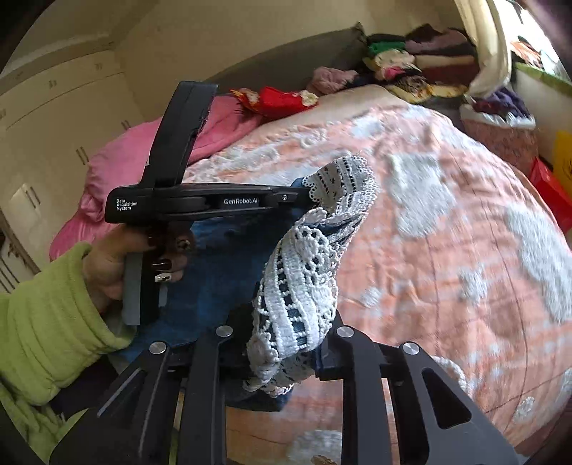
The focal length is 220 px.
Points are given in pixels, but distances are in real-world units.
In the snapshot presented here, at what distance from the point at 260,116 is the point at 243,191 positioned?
1.132 meters

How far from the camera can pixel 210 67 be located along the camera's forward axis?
1832 millimetres

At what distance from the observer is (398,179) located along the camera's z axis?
24.7cm

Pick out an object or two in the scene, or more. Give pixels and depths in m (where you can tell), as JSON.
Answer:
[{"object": "pants", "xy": [218, 272], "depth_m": 0.231}, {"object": "lace hem", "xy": [300, 297]}, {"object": "pink pillow", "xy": [118, 168], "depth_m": 0.557}]

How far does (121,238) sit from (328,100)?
50.87 inches

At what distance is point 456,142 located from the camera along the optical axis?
27.4 centimetres

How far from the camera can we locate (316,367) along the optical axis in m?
0.067

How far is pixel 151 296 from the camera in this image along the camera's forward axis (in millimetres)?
171

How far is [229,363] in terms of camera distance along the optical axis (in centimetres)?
6.7

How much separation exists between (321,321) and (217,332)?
41mm

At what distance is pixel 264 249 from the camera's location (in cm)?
23.0

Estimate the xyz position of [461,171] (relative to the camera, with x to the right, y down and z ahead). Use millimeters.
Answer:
(241, -87, 215)

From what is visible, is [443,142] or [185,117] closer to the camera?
[185,117]

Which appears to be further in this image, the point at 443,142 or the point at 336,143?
the point at 336,143

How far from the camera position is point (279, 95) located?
1.059m

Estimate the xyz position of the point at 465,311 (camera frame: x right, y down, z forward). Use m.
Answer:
(0.135, 0.057, 0.113)

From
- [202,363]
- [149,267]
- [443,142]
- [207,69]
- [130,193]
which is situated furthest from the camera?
[207,69]
